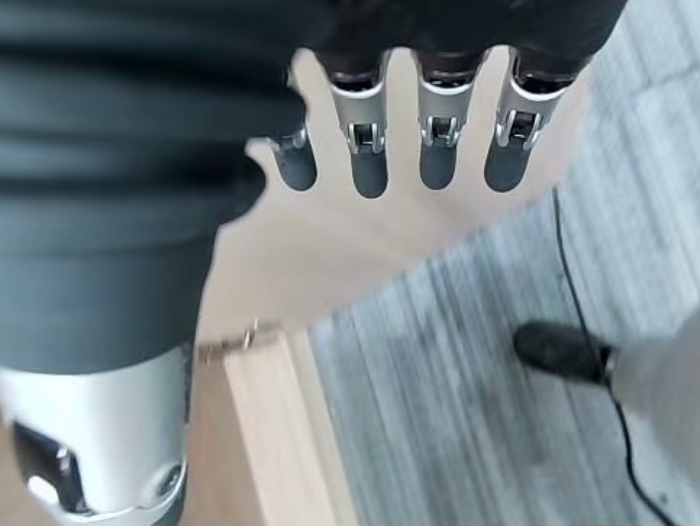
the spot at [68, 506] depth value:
8 centimetres.
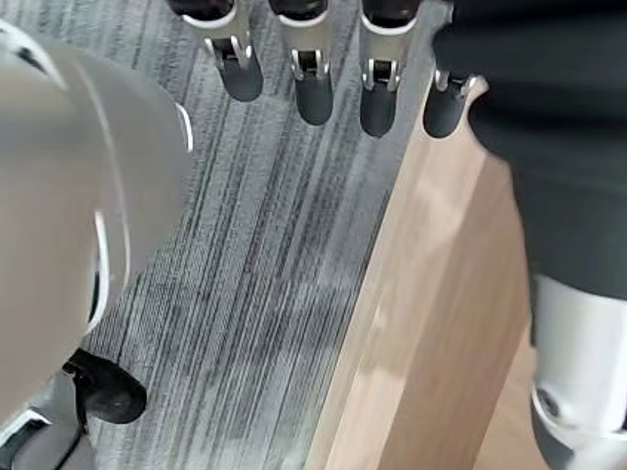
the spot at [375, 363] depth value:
72 centimetres.
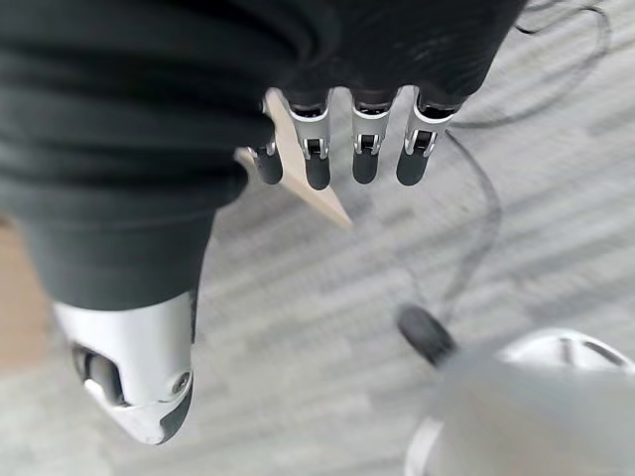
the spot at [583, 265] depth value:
51 centimetres.
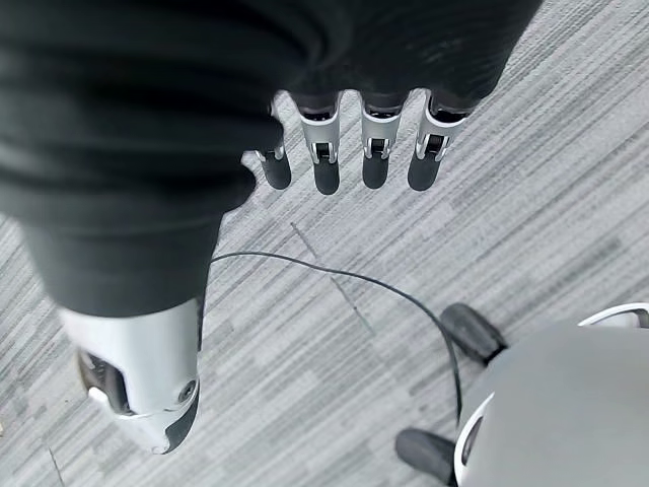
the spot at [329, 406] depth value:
63 centimetres.
